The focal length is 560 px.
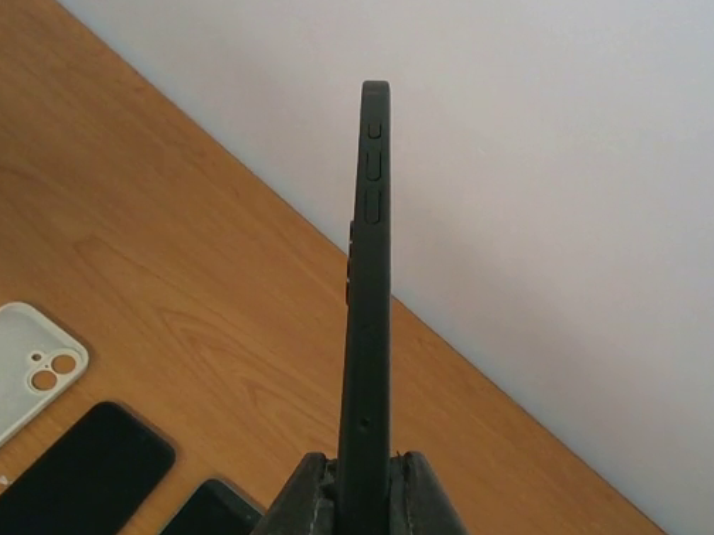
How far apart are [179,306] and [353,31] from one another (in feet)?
0.91

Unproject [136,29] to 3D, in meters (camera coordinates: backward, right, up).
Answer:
(-0.597, -0.235, 0.255)

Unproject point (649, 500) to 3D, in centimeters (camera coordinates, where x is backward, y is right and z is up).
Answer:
(-57.8, 31.3, -24.9)

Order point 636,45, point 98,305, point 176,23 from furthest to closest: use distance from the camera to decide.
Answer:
point 176,23, point 98,305, point 636,45

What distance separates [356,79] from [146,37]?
25.7 cm

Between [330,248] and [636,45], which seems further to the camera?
[330,248]

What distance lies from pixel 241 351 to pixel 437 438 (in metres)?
0.20

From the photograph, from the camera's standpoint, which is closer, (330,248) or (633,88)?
(633,88)

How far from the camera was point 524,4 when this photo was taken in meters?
0.40

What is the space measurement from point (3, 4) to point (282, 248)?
15.58 inches

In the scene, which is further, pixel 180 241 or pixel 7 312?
pixel 180 241

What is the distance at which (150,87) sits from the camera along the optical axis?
0.62 metres

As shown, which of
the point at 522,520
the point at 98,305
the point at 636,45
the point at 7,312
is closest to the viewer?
the point at 636,45

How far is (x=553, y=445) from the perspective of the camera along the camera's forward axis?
578 mm

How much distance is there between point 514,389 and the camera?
0.59 metres

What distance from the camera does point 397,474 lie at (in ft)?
0.27

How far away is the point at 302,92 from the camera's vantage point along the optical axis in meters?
0.53

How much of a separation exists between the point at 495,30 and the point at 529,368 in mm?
327

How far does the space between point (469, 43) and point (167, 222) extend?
30.9 centimetres

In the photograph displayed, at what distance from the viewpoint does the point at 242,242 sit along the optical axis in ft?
1.80

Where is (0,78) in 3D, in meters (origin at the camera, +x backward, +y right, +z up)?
(-0.533, -0.342, 0.181)

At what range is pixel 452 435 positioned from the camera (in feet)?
1.73

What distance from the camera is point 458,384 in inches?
22.38
